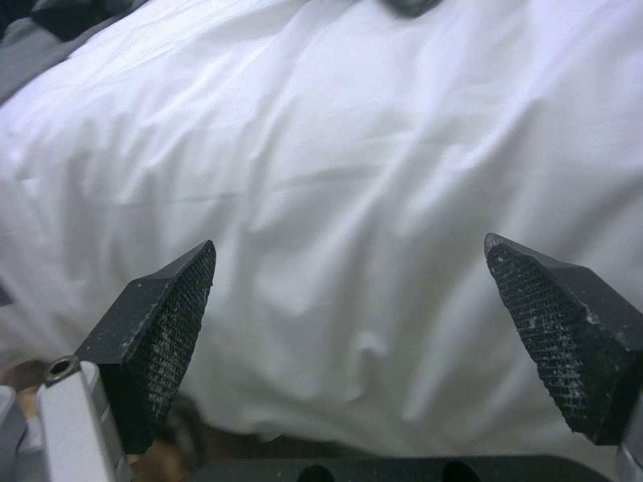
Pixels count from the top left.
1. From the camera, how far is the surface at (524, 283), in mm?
Close to 100 millimetres.
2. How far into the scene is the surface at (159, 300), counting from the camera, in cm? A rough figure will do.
The depth is 9 centimetres.
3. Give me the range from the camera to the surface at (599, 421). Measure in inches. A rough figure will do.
It's 3 inches away.
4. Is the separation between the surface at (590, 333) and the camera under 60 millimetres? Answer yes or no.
No.
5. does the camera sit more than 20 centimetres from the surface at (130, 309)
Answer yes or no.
No.
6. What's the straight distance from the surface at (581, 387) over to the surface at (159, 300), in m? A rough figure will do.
Close to 0.11 metres.
